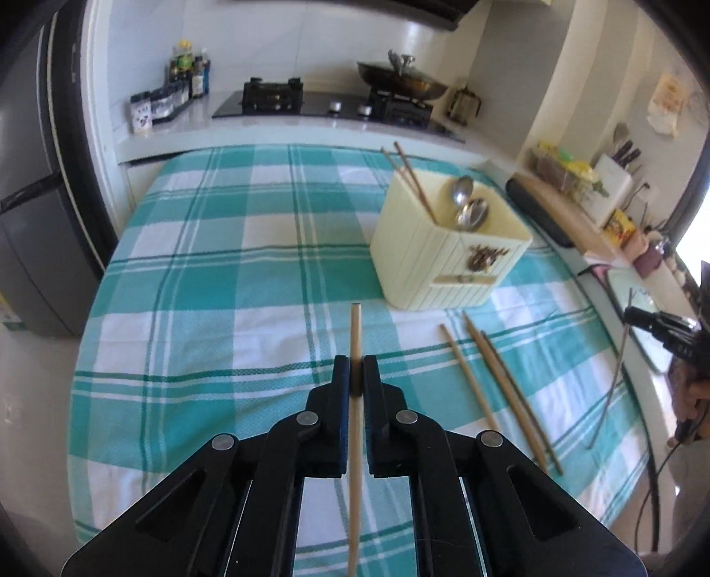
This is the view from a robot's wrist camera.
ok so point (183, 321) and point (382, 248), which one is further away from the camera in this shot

point (382, 248)

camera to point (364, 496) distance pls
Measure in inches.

7.3

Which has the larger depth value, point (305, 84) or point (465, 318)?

point (305, 84)

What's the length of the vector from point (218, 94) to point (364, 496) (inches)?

45.4

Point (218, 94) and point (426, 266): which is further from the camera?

point (218, 94)

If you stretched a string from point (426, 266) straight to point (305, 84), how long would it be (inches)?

40.9

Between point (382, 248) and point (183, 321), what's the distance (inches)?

9.6

